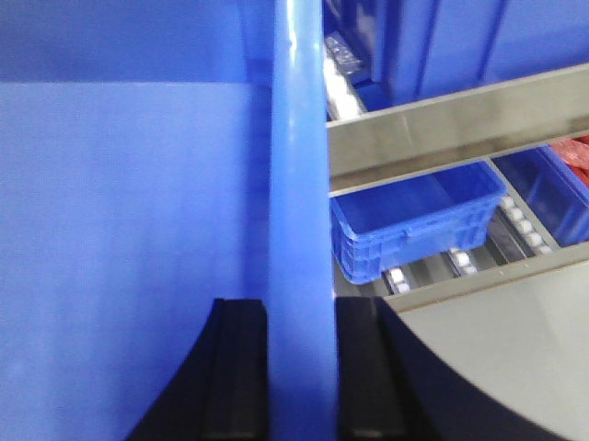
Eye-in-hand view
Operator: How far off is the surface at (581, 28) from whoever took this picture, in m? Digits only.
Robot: 0.388
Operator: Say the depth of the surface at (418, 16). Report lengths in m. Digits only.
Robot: 0.360
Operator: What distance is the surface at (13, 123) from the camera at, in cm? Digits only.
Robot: 29.6
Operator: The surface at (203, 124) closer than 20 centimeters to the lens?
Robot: no
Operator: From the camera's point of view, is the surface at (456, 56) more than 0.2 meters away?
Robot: yes
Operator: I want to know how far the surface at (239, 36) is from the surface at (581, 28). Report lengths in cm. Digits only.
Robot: 29.6
